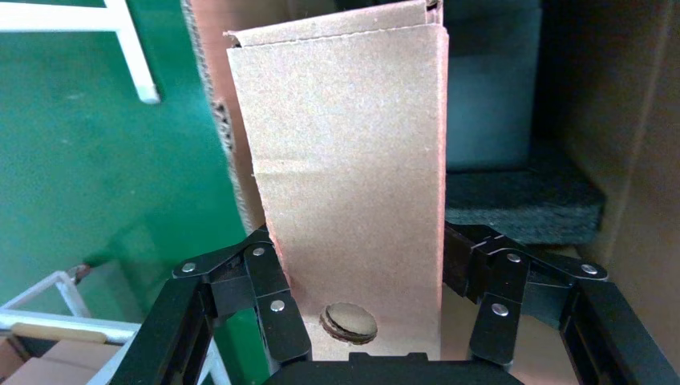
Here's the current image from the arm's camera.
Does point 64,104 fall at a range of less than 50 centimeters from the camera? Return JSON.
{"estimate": false}
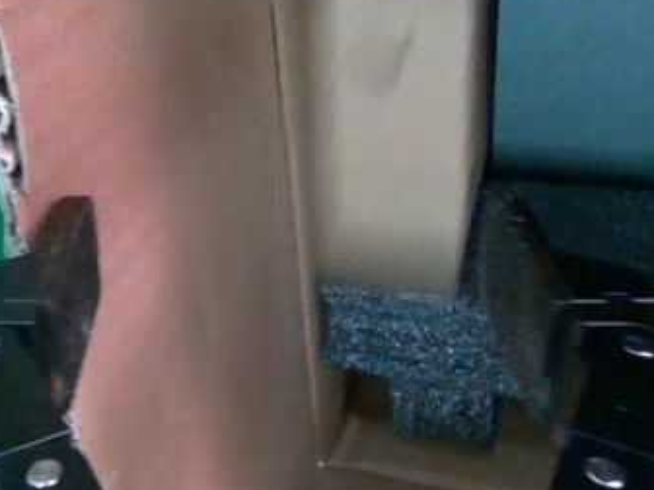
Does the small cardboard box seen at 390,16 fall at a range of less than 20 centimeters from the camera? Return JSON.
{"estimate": false}
